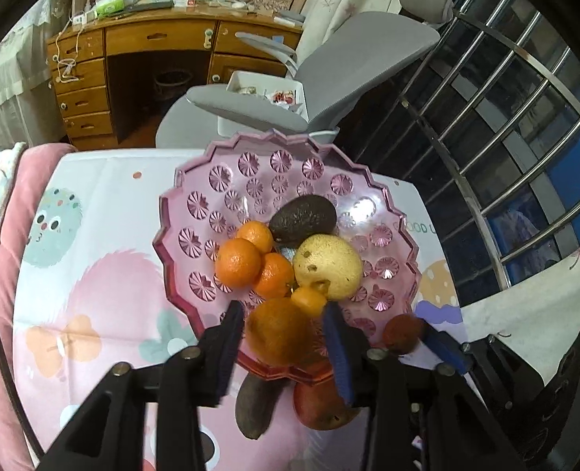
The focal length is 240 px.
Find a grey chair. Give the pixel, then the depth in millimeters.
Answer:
(341, 71), 488 millimeters

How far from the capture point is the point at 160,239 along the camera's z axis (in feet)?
0.567

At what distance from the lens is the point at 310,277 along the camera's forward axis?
228mm

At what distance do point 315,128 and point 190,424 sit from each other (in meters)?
0.575

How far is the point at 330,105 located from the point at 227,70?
2.251ft

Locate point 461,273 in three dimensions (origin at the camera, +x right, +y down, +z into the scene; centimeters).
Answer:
(41.5, 8.5, 47.2)

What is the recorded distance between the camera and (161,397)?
51 millimetres

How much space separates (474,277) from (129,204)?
2.185 ft

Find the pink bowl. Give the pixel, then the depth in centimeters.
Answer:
(202, 200), 23.4 centimeters

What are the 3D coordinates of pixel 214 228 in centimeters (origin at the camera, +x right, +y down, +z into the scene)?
(-7.9, -0.8, 24.3)

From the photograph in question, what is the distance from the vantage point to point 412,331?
133 millimetres

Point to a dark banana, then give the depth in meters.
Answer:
(256, 405), 0.173 meters

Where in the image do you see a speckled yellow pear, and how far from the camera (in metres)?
[329, 265], 0.219 metres

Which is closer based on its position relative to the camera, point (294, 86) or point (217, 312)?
point (217, 312)

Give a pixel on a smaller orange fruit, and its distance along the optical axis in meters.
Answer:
(308, 300), 0.225 meters

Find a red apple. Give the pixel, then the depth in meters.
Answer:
(321, 403), 0.163 meters

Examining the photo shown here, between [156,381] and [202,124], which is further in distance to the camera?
[202,124]

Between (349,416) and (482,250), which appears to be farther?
(482,250)

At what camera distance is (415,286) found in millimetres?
234

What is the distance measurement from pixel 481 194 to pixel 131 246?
0.662 m

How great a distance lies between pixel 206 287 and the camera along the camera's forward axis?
19.6cm

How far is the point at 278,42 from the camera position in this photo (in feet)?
2.492

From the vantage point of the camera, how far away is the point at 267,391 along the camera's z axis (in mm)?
181
